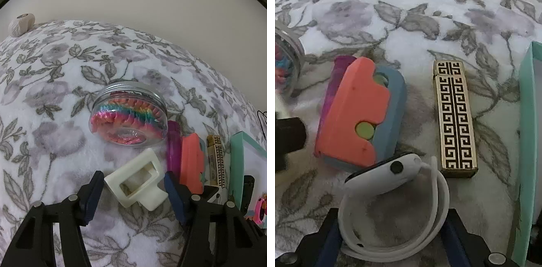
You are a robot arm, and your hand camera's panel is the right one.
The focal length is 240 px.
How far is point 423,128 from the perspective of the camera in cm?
15.1

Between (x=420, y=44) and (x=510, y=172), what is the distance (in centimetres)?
12.3

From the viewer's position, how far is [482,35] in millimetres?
194

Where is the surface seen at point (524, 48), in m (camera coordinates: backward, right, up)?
(-0.188, 0.107, 0.079)

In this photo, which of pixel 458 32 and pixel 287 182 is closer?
pixel 287 182

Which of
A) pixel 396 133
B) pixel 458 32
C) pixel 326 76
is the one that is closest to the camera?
pixel 396 133

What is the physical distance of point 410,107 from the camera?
15.9 centimetres

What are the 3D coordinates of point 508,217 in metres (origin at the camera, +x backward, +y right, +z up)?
(-0.124, 0.060, -0.048)

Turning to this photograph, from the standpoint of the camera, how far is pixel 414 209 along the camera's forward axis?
127mm

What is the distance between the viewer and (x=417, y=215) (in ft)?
0.414

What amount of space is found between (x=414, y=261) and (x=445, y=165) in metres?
0.055

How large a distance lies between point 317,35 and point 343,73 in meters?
0.078

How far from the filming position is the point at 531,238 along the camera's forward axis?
0.350ft

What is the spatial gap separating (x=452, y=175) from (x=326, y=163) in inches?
2.87

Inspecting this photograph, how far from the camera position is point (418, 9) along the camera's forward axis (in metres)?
0.213

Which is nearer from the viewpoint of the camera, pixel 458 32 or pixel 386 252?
pixel 386 252

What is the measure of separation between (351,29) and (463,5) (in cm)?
11.8

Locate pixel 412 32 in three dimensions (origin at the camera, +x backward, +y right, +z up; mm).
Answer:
(-196, 5, 90)

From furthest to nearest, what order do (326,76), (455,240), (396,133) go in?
1. (326,76)
2. (396,133)
3. (455,240)

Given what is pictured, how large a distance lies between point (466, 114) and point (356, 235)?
0.096 m

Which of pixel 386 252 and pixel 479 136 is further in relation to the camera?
pixel 479 136

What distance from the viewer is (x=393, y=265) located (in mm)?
112

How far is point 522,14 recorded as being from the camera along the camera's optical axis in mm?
216
